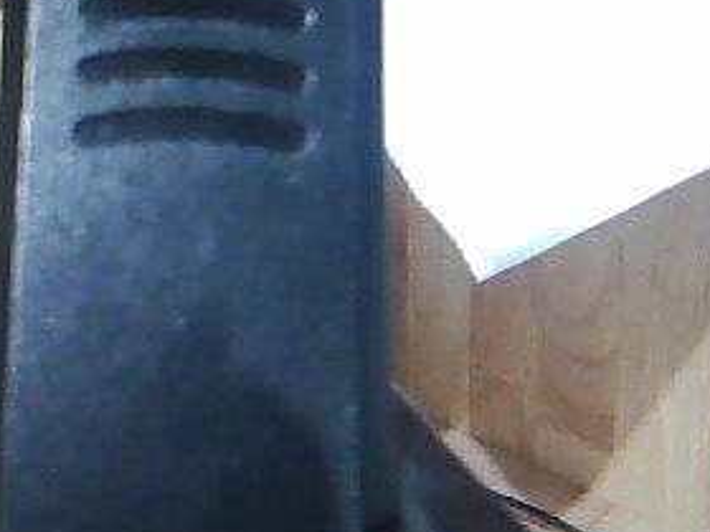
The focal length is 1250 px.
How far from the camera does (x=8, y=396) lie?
86 mm

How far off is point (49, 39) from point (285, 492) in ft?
0.123

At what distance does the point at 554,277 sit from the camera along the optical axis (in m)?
0.761

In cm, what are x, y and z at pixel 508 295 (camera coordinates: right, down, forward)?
(9.1, 1.7, 78.9)

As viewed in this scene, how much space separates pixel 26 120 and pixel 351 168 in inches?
0.97

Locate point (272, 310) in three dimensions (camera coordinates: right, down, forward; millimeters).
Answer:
(-6, 3, 92)

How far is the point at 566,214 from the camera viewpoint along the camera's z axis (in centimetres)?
45.3

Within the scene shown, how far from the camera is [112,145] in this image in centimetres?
9.2

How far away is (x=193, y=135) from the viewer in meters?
0.093

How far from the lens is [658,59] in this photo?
0.529 metres

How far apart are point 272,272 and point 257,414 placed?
0.034ft

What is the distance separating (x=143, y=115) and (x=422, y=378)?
77.8 cm

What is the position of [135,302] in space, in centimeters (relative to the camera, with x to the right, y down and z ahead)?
(-1.6, 0.3, 8.9)

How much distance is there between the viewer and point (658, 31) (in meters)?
0.540

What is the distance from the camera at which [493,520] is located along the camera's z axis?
0.090 metres

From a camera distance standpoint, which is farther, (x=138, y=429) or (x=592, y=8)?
(x=592, y=8)

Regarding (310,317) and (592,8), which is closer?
(310,317)

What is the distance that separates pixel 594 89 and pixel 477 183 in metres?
0.085

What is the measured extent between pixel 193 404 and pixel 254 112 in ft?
0.074

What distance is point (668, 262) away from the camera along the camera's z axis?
27.85 inches
